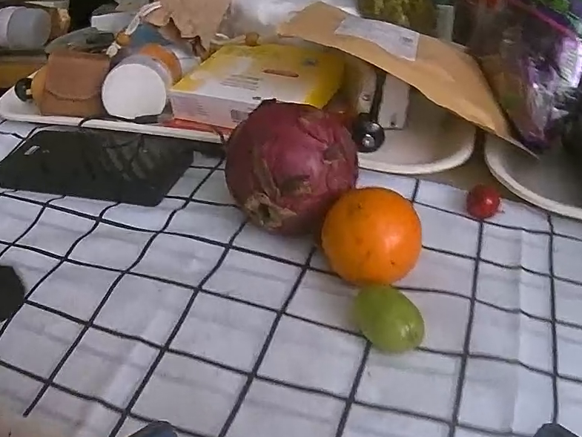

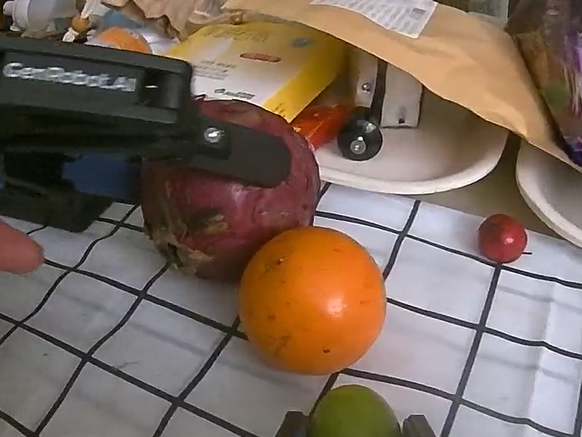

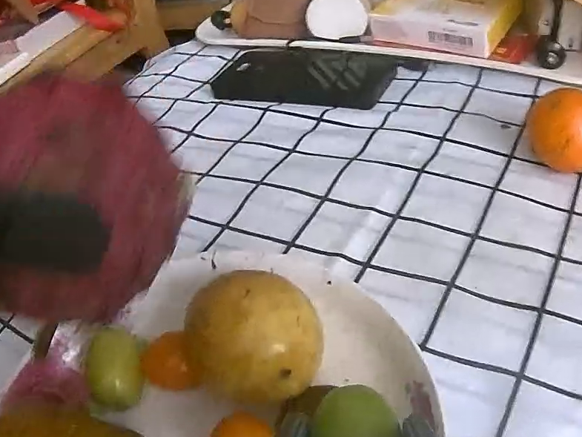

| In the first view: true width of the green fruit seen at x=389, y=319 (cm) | 2.8 |
